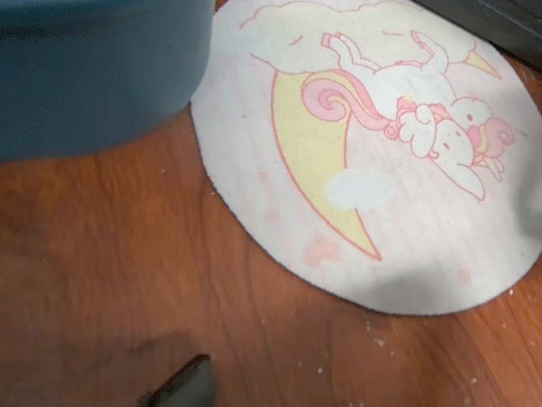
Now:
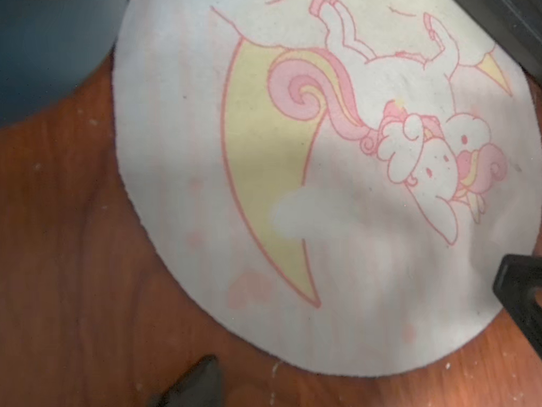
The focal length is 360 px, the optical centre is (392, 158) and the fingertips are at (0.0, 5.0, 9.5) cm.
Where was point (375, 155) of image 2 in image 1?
[398, 138]
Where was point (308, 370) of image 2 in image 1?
[385, 312]
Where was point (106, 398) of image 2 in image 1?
[241, 330]
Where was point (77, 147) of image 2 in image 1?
[186, 155]
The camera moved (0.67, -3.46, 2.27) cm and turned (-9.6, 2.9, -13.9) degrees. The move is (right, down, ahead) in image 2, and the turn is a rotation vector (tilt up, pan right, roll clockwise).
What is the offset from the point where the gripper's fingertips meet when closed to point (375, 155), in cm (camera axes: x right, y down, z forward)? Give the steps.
In image 1: (398, 138)
Lens distortion: small
Without the rotation = (398, 138) rotated by (9.6, -2.9, 13.9) degrees = (392, 77)
Parallax in y = 77 − 155 = -78 px
Pixels from centre = 77 − 158 = -81 px
Depth = (focal length × move down − pixels from centre × move ahead) ÷ parallax = (360 × (-3.46) − (-81) × 2.27) ÷ (-78) = (-1245.6 − (-183.87)) ÷ (-78) = -1061.73 ÷ (-78) = 13.6 cm
Right of the camera = (x − centre x) × depth ÷ focal length = (375 − 392) × 13.6 ÷ 360 = -0.6 cm
Down from the camera = (y − centre y) × depth ÷ focal length = (155 − 158) × 13.6 ÷ 360 = -0.1 cm
Offset = (right, down, depth) − fingertips = (-0.6, -0.1, 13.6) − (0.0, 5.0, 9.5) = (-0.6, -5.1, 4.1) cm
Would the fingertips close on that exact spot? no
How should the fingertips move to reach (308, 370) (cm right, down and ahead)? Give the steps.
In image 1: (385, 312)
Lens distortion: small
Without the rotation = (385, 312) rotated by (9.6, -2.9, 13.9) degrees = (340, 238)
Parallax in y = 238 − 370 = -132 px
Pixels from centre = 238 − 158 = 80 px
Depth = (focal length × move down − pixels from centre × move ahead) ÷ parallax = (360 × (-3.46) − 80 × 2.27) ÷ (-132) = (-1245.6 − 181.6) ÷ (-132) = -1427.2 ÷ (-132) = 10.8 cm
Right of the camera ≈ -2.5 cm
Down from the camera ≈ 5.9 cm
Offset = (right, down, depth) − fingertips = (-2.5, 5.9, 10.8) − (0.0, 5.0, 9.5) = (-2.5, 0.9, 1.3) cm
Would the fingertips close on that exact spot? maybe
